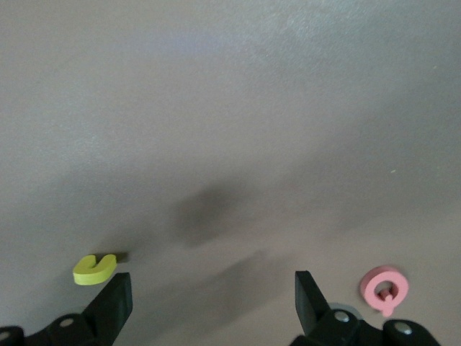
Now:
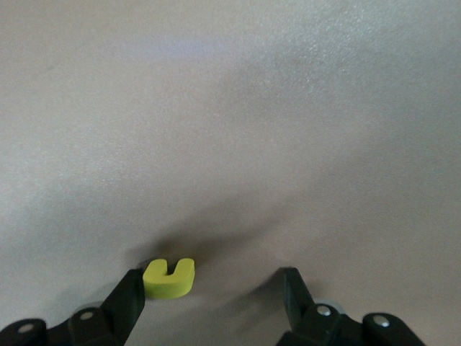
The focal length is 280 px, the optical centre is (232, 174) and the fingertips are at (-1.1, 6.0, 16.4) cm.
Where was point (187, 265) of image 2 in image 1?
[108, 260]
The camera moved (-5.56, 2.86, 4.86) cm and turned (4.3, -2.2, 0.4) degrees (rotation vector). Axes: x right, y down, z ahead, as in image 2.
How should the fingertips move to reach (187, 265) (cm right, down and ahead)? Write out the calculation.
Same point in image 1: (108, 260)
Lens distortion: small
Corrected for the turn = (108, 260) rotated by (-4.3, 2.2, -0.4) degrees = (118, 283)
Shift in x = 118 - 187 = -69 px
Pixels from centre = 118 - 232 = -114 px
Depth = (focal length * move right - pixels from centre * move ahead) / shift = (280 * (-5.56) - (-114) * 4.86) / (-69) = (-1556.8 - (-554.04)) / (-69) = -1002.76 / (-69) = 14.5 cm
Right of the camera = (x - centre x) * depth / focal length = (187 - 232) * 14.5 / 280 = -2.3 cm
Down from the camera = (y - centre y) * depth / focal length = (265 - 174) * 14.5 / 280 = 4.7 cm
From the fingertips = (right, down, depth) - fingertips = (-2.3, 4.7, 14.5) - (-1.1, 6.0, 16.4) = (-1.2, -1.3, -1.9) cm
Is that point where the fingertips would close? maybe
